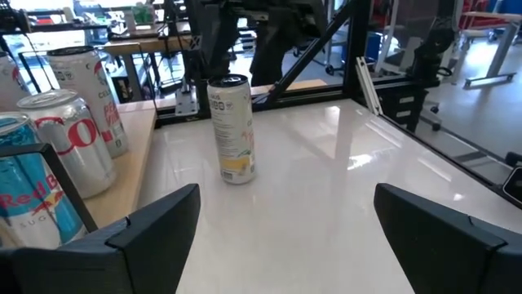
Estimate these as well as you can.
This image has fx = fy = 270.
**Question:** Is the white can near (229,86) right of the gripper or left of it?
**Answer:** left

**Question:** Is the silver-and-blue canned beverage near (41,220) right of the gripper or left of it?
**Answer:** left

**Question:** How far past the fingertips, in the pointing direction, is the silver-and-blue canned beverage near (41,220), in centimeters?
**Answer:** 9.1

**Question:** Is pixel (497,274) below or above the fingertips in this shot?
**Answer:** below

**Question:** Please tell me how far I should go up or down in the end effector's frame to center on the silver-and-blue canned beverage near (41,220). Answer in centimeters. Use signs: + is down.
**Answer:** 7.8

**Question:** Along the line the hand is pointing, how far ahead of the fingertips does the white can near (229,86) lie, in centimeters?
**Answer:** 24.5

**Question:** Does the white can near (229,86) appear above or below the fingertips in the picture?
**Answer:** above

